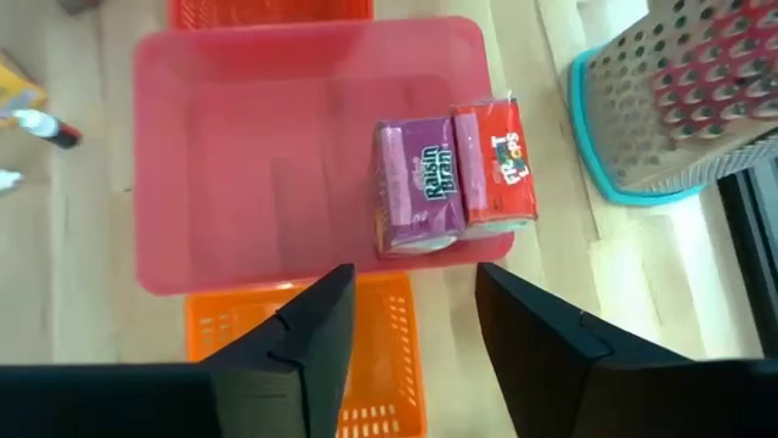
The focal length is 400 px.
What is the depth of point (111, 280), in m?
0.31
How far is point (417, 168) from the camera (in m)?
0.21
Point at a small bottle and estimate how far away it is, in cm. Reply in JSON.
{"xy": [39, 123], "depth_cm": 29.0}
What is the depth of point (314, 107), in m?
0.35
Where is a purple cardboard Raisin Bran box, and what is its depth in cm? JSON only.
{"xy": [419, 212], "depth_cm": 21.1}
